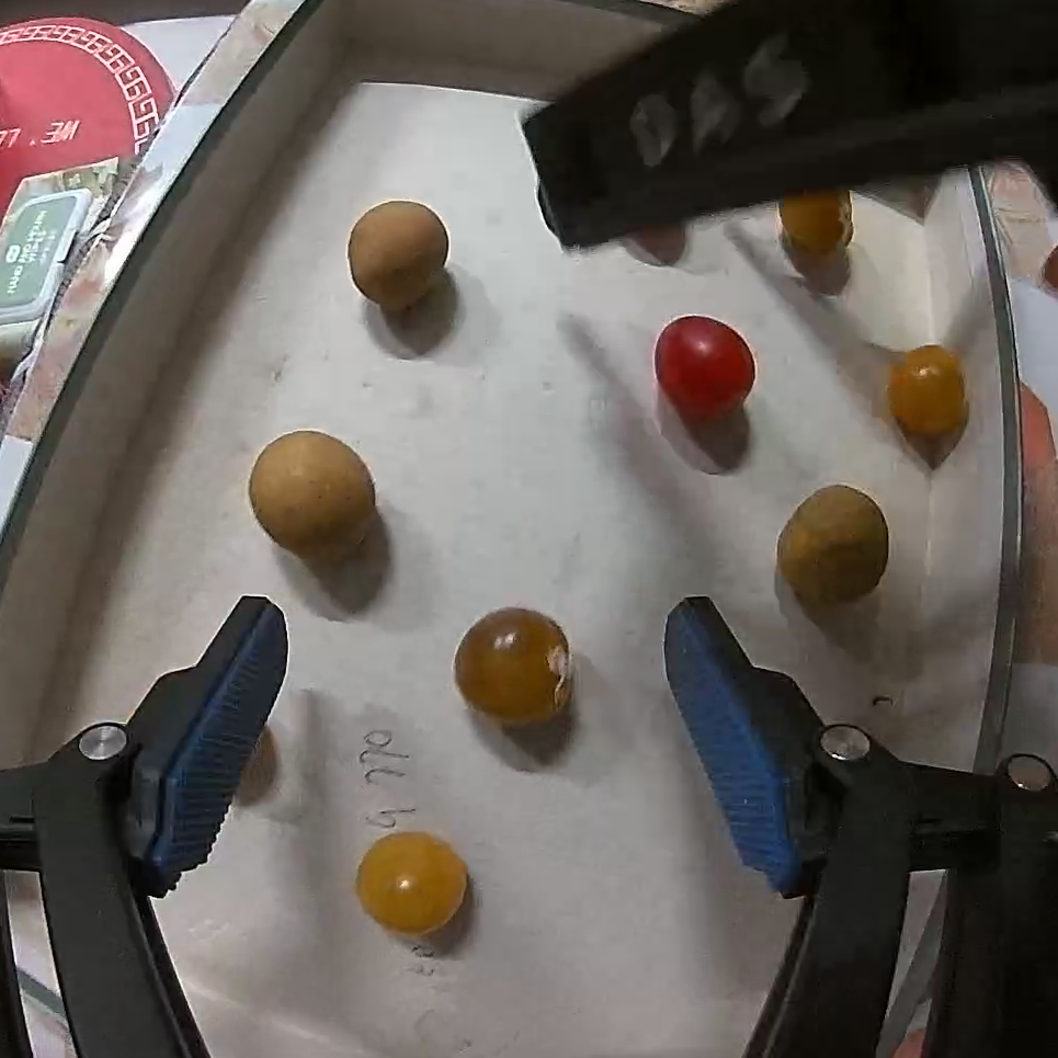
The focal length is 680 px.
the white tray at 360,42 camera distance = 20 centimeters
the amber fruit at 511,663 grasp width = 2 centimeters
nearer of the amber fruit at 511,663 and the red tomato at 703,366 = the amber fruit
